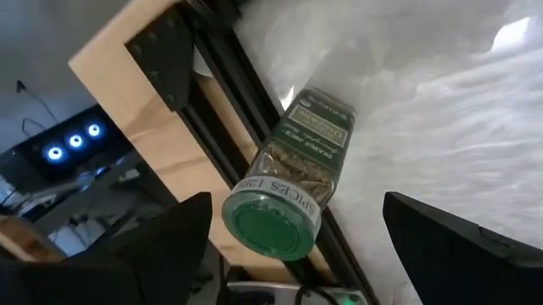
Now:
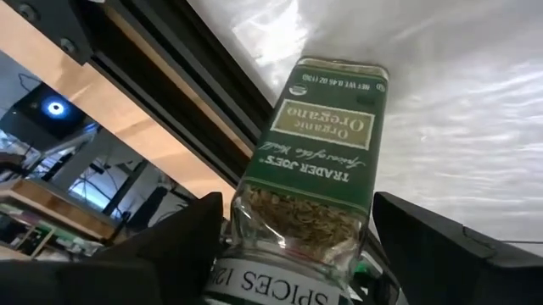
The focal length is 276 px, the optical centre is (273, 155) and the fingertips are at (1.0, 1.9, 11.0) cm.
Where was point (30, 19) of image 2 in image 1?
[154, 80]
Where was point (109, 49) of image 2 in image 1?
[195, 104]
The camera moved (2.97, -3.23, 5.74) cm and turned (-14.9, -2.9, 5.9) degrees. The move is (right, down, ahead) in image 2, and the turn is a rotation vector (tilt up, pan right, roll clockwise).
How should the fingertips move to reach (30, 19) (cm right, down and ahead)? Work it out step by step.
Same point in image 1: (154, 80)
Lens distortion: small
Corrected for the turn = (154, 80) rotated by (14.9, 2.9, -5.9) degrees = (147, 12)
Disparity in x = 147 − 30 = 117 px
Pixels from centre = 147 − 273 = -126 px
Depth = (focal length × move right − pixels from centre × move ahead) / disparity = (276 × 2.97 − (-126) × 5.74) / 117 = (819.72 − (-723.24)) / 117 = 1542.96 / 117 = 13.2 cm
Right of the camera ≈ -11.8 cm
Down from the camera ≈ -6.6 cm
From the fingertips = (right, down, depth) − fingertips = (-11.8, -6.6, 13.2) − (1.0, 1.9, 11.0) = (-12.8, -8.5, 2.2) cm
If I closed now, would that point be between the fingertips? no
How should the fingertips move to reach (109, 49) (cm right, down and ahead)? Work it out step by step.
Same point in image 1: (195, 104)
Lens distortion: small
Corrected for the turn = (195, 104) rotated by (14.9, 2.9, -5.9) degrees = (195, 34)
Disparity in x = 195 − 109 = 86 px
Pixels from centre = 195 − 273 = -78 px
Depth = (focal length × move right − pixels from centre × move ahead) / disparity = (276 × 2.97 − (-78) × 5.74) / 86 = (819.72 − (-447.72)) / 86 = 1267.44 / 86 = 14.7 cm
Right of the camera ≈ -8.8 cm
Down from the camera ≈ -5.8 cm
From the fingertips = (right, down, depth) − fingertips = (-8.8, -5.8, 14.7) − (1.0, 1.9, 11.0) = (-9.8, -7.7, 3.7) cm
If I closed now, would that point be between the fingertips? no
